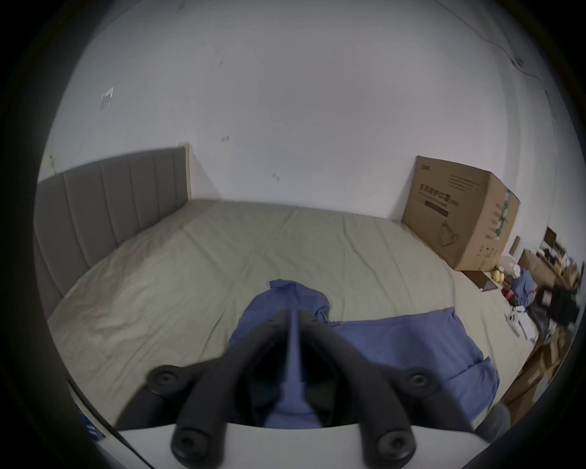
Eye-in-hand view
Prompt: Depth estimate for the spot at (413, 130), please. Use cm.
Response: The depth is 83.0 cm.

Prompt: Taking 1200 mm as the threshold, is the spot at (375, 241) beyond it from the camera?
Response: no

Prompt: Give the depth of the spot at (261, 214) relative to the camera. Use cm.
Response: Roughly 87.0 cm from the viewpoint.

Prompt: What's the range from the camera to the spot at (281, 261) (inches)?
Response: Close to 21.1 in.

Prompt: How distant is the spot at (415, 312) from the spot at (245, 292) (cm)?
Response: They're about 46.4 cm apart.

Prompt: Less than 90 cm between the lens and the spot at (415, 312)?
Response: yes

